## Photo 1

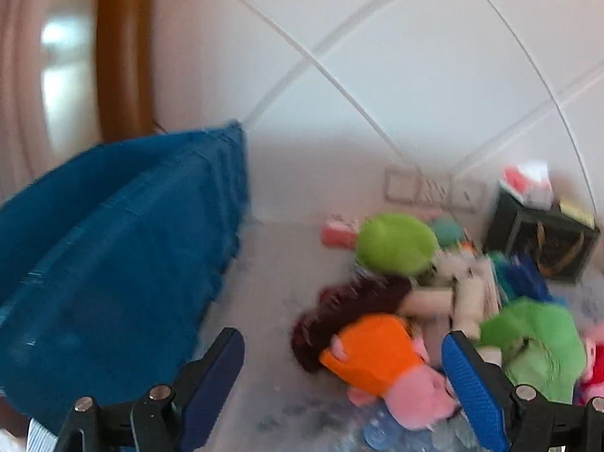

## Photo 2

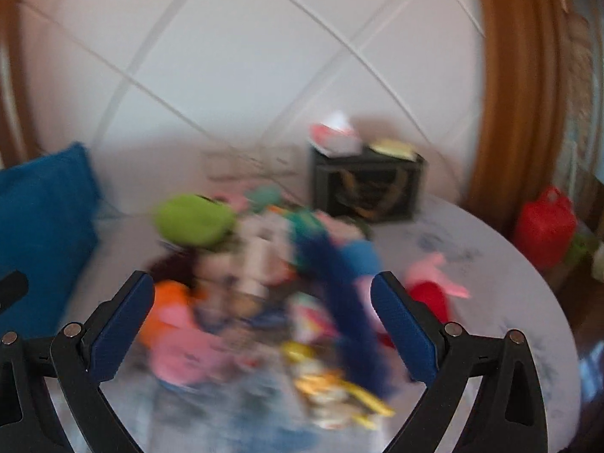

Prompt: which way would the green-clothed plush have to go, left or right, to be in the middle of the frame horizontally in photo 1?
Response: left

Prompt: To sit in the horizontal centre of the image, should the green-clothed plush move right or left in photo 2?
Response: right

